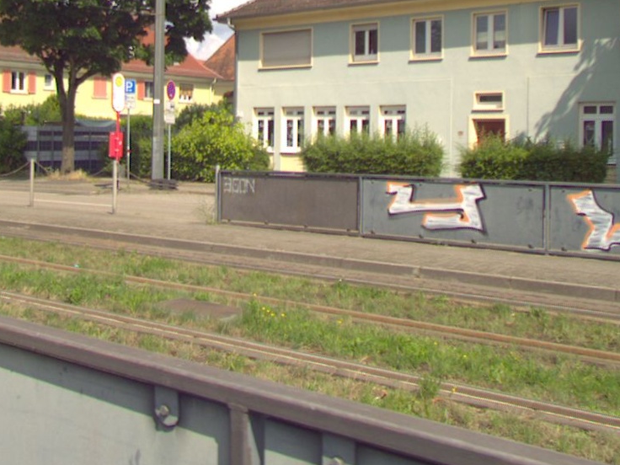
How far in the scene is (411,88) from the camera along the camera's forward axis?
28.8 meters

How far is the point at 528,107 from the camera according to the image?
26.7 metres

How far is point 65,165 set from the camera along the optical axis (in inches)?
1172

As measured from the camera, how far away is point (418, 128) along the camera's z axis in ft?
94.7

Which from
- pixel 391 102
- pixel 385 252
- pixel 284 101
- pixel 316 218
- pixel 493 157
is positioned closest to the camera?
pixel 385 252

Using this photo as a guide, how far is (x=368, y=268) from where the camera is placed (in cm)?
1012

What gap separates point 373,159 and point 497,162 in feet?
12.0

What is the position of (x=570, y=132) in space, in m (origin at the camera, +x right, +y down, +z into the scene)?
(7.65, -2.95, 26.12)

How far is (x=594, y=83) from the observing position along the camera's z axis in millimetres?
25588

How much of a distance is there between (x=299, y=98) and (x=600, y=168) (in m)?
12.3

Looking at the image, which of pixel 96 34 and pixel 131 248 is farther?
pixel 96 34

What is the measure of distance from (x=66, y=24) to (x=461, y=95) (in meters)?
13.3

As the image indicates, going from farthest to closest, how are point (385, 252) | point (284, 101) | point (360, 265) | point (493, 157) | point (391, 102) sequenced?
point (284, 101) → point (391, 102) → point (493, 157) → point (385, 252) → point (360, 265)

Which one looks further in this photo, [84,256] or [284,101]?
[284,101]

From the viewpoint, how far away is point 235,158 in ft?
95.0

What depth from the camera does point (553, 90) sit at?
26.3 metres

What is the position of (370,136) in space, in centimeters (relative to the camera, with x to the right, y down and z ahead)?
(208, -326, 2987)

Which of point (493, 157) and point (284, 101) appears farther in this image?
point (284, 101)

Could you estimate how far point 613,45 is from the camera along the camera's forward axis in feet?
82.7

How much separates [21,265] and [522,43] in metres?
19.8

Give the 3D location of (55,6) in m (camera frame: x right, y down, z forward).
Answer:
(-8.15, -7.00, 25.56)

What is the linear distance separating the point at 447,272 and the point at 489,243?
5.01ft

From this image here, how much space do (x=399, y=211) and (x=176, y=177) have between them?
19390 millimetres
